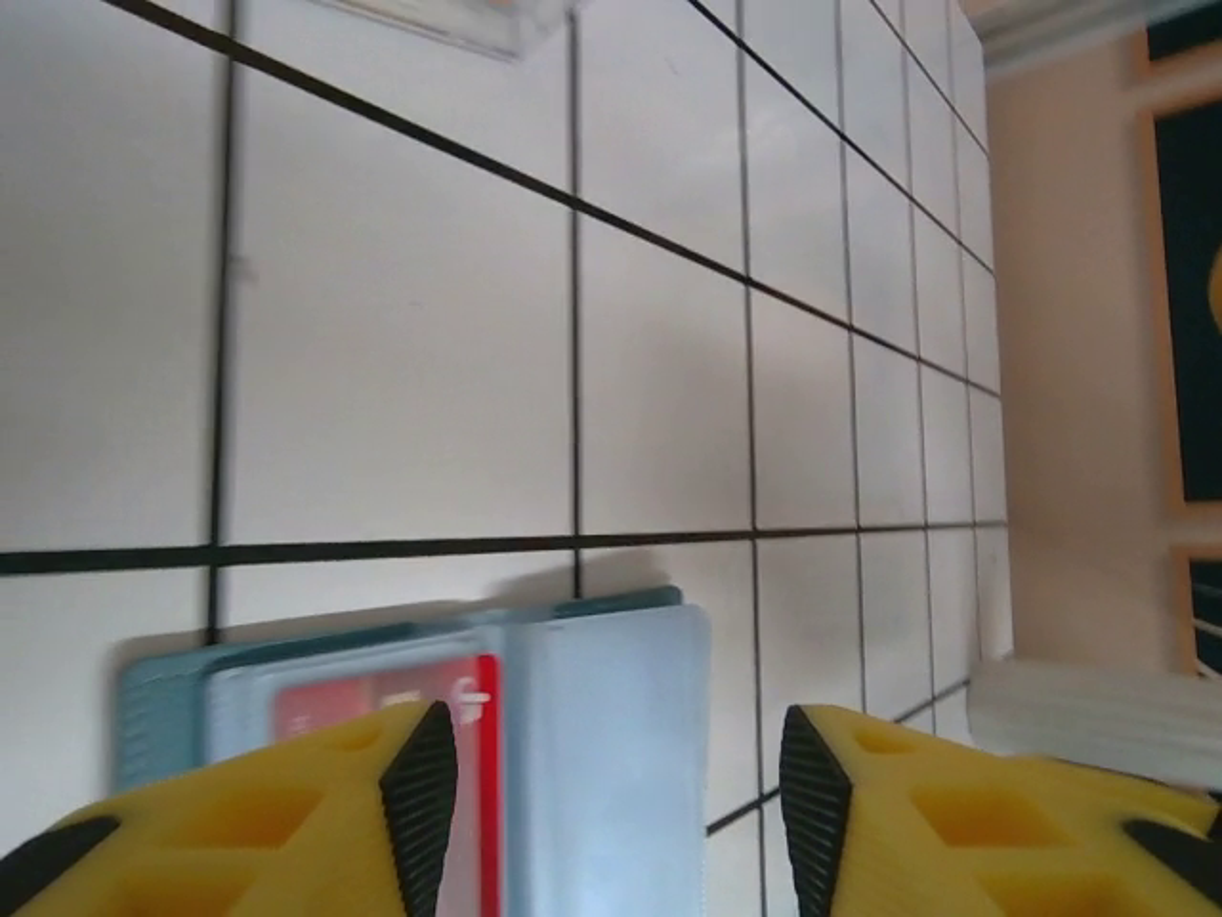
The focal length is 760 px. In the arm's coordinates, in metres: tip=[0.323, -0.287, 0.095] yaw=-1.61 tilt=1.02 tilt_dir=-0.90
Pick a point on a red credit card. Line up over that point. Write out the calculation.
Red credit card: at (464, 682)
Spot straight below the gripper: (303, 677)
Error right in the image ≈ 0.037 m
Error up in the image ≈ -0.006 m
Image right, in the arm's axes = (cos(yaw), sin(yaw)) = (cos(-1.61), sin(-1.61)) = (-0.039, -0.999)
Image up, in the arm's axes = (-sin(yaw), cos(yaw)) = (0.999, -0.039)
Move = error right × image right + error up × image up = 0.037 × (-0.039, -0.999) + (-0.006) × (0.999, -0.039) = (-0.007, -0.037) m
New position = tip + move = (0.323, -0.287) + (-0.007, -0.037) = (0.316, -0.324) m
Length of the move = √((-0.007)² + (-0.037)²) = 0.038 m
Lined up before moving (within 0.02 m)? 0.038 ≥ 0.02, so no
